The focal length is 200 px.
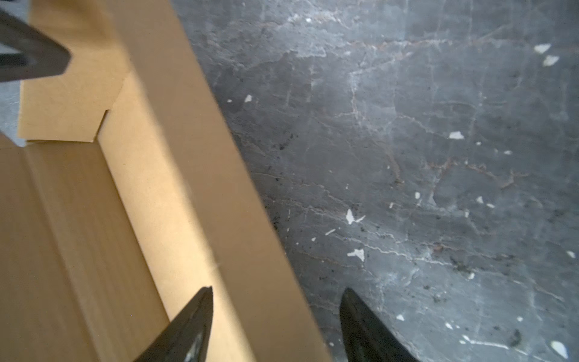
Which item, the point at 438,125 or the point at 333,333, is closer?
the point at 438,125

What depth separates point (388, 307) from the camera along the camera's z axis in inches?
5.37

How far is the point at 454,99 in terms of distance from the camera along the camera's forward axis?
0.119 metres

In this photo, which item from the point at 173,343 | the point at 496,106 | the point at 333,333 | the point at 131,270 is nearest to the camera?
the point at 173,343

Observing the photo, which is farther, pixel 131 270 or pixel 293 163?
pixel 131 270

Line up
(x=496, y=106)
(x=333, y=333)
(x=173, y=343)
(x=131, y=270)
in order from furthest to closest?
1. (x=131, y=270)
2. (x=333, y=333)
3. (x=496, y=106)
4. (x=173, y=343)

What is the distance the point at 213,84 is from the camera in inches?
6.53

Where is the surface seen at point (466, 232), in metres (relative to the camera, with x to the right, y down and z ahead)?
(0.114, 0.028, 0.121)

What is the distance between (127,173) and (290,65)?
0.551 ft

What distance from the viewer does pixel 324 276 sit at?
0.486 ft

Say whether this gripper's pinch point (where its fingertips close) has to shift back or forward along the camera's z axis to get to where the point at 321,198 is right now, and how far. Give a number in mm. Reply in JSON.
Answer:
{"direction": "forward", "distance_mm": 51}

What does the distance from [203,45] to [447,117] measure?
0.181m

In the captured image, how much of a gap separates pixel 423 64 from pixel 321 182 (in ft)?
0.296

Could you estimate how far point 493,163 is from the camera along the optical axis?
0.379 feet

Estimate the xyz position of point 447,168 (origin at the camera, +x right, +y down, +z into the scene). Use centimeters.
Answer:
(10.3, -0.8, 12.2)

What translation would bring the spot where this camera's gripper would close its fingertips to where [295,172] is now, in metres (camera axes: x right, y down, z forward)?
(0.014, -0.057, 0.056)

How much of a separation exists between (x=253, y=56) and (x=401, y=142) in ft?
0.392

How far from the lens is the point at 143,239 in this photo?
189 millimetres

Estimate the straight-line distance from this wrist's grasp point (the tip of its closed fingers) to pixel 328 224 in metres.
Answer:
0.067

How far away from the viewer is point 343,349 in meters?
0.147

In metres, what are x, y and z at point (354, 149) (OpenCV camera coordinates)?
(0.052, -0.020, 0.137)

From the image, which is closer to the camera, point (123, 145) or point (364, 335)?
point (364, 335)

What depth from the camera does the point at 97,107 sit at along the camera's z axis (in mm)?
172

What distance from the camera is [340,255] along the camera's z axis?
0.472 ft

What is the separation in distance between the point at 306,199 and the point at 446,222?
0.284ft

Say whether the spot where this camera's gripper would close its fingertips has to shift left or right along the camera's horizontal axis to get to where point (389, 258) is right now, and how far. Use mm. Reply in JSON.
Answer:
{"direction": "right", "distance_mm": 76}
